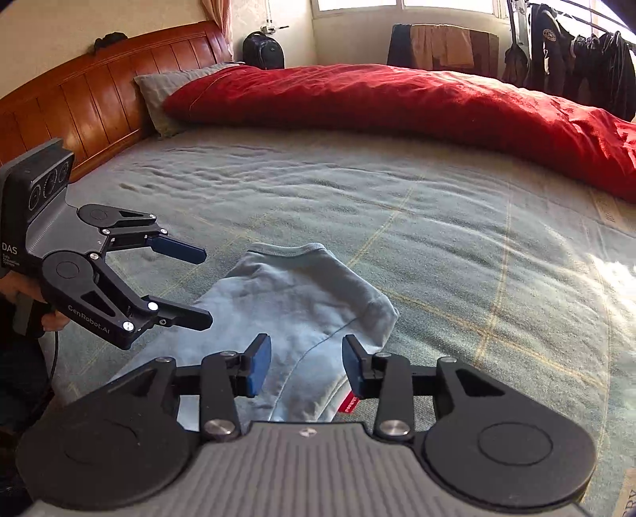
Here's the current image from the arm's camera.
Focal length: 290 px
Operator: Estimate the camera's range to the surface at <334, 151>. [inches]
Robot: 24.1 in
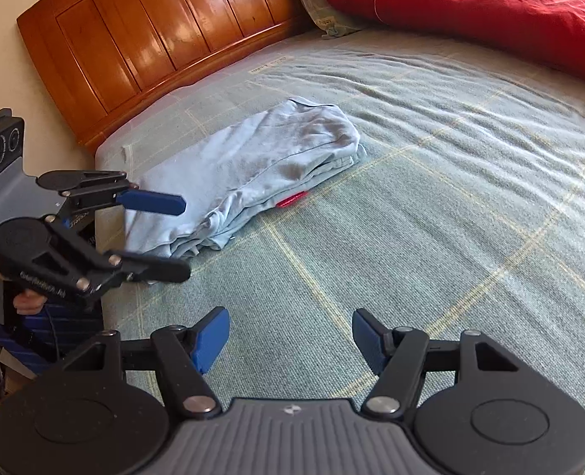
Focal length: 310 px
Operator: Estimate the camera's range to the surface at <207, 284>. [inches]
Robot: 10.0 in
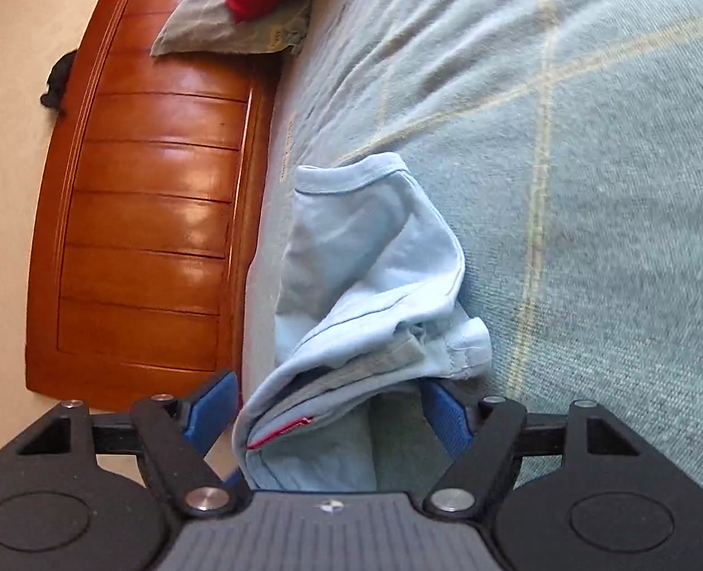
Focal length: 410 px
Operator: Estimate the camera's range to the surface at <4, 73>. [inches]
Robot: 29.8 in
